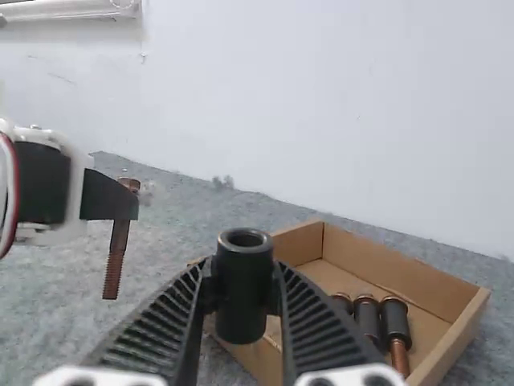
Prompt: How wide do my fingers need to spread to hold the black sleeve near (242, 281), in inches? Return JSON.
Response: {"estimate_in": 0.7}

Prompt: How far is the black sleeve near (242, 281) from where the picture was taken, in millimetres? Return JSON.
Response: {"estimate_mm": 111}

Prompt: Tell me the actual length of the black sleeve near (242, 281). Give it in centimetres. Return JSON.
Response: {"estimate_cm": 3.8}

